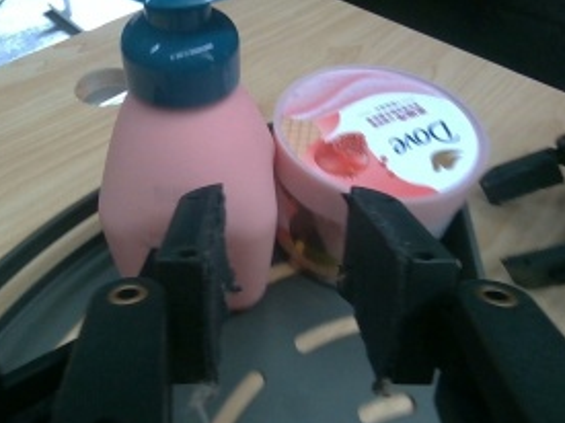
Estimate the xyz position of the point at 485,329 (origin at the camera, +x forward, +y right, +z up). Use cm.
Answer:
(6.6, 2.9, -1.7)

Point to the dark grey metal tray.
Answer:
(23, 272)

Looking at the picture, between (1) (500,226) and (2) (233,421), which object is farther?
(1) (500,226)

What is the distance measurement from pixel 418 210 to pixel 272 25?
28.9 cm

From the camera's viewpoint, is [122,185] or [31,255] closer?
[122,185]

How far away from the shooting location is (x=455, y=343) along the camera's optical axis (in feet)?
0.240

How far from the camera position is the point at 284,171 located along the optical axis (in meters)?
0.197

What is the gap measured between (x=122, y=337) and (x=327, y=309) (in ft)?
0.566

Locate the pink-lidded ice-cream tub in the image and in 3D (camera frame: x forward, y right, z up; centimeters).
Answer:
(379, 136), at (20.2, 4.2, 3.3)

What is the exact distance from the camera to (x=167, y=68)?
0.131 metres

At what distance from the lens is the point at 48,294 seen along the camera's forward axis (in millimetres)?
210

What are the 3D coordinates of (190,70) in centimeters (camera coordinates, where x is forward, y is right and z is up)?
(13.3, -2.8, 4.3)

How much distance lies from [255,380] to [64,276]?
0.355 ft

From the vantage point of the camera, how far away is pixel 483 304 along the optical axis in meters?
0.072

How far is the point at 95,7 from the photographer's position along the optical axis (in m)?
1.602

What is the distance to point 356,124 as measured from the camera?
8.12 inches

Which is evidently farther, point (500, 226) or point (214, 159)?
point (500, 226)

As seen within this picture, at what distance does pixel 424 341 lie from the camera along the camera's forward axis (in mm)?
81
